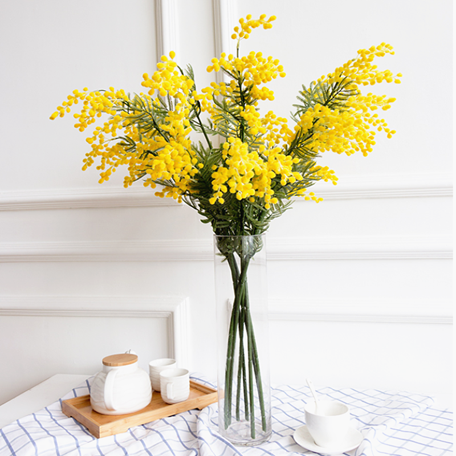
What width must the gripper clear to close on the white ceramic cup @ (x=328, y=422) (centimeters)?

8.4 centimeters

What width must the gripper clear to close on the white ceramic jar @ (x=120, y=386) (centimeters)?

11.7 centimeters

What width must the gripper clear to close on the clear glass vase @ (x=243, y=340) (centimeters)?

10.0 centimeters

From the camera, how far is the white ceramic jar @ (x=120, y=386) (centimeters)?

136.4 centimeters

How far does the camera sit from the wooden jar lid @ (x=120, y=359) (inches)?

54.8 inches

